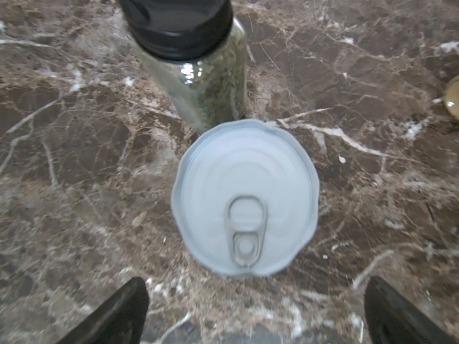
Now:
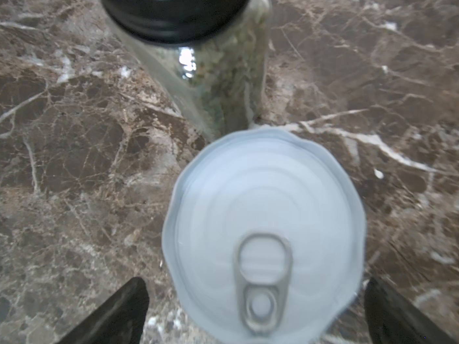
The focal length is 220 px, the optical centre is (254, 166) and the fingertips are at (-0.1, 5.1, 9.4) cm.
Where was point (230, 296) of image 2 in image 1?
[223, 241]
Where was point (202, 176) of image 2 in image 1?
[199, 155]
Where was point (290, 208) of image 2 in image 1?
[265, 177]
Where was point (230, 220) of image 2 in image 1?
[222, 186]
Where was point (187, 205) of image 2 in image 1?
[189, 177]
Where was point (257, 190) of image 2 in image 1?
[241, 165]
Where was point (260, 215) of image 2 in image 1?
[243, 183]
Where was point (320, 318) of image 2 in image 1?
[288, 254]
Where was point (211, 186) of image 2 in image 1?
[206, 162]
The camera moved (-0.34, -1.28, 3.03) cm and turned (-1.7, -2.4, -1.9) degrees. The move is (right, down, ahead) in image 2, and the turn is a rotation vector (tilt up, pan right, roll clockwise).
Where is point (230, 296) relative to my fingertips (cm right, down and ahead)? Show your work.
Match in image 1: (223, 241)
Lens distortion: small
Corrected for the turn = (223, 241) rotated by (1.7, 2.4, 1.9) degrees = (230, 233)
Parallax in y = 233 − 296 = -63 px
Pixels from centre = 233 − 166 = 67 px
Depth = (focal length × move down − pixels from centre × move ahead) ÷ parallax = (220 × (-1.28) − 67 × 3.03) ÷ (-63) = (-281.6 − 203.01) ÷ (-63) = -484.61 ÷ (-63) = 7.7 cm
Right of the camera ≈ -0.8 cm
Down from the camera ≈ 4.3 cm
Offset = (right, down, depth) − fingertips = (-0.8, 4.3, 7.7) − (-0.1, 5.1, 9.4) = (-0.7, -0.8, -1.7) cm
Between the fingers? maybe
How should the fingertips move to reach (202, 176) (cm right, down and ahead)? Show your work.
Match in image 1: (199, 155)
Lens distortion: small
Corrected for the turn = (199, 155) rotated by (1.7, 2.4, 1.9) degrees = (209, 147)
Parallax in y = 147 − 176 = -29 px
Pixels from centre = 147 − 166 = -19 px
Depth = (focal length × move down − pixels from centre × move ahead) ÷ parallax = (220 × (-1.28) − (-19) × 3.03) ÷ (-29) = (-281.6 − (-57.57)) ÷ (-29) = -224.03 ÷ (-29) = 7.7 cm
Right of the camera = (x − centre x) × depth ÷ focal length = (202 − 254) × 7.7 ÷ 220 = -1.8 cm
Down from the camera = (y − centre y) × depth ÷ focal length = (176 − 166) × 7.7 ÷ 220 = 0.3 cm
Offset = (right, down, depth) − fingertips = (-1.8, 0.3, 7.7) − (-0.1, 5.1, 9.4) = (-1.7, -4.8, -1.7) cm
Between the fingers? no
